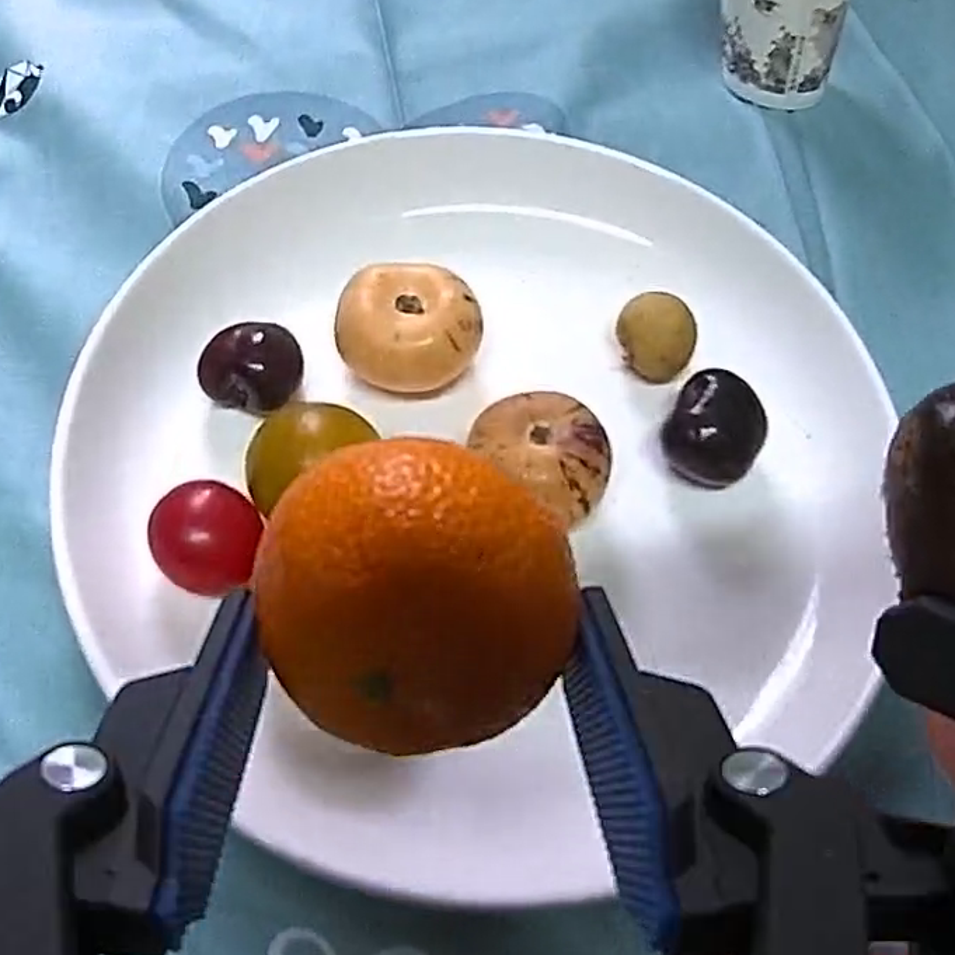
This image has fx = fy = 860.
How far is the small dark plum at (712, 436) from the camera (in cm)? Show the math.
Actual span ≈ 3.5 cm
Opposite edges: (690, 481), (742, 377)
Span in the image = √((742 - 690)² + (481 - 377)²) = 116 px
Distance from the camera = focal length · actual span / span in the image = 860 · 3.5 / 116 = 25.9 cm
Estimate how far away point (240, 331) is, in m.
0.260
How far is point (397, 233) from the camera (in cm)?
30.3
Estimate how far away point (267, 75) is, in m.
0.368
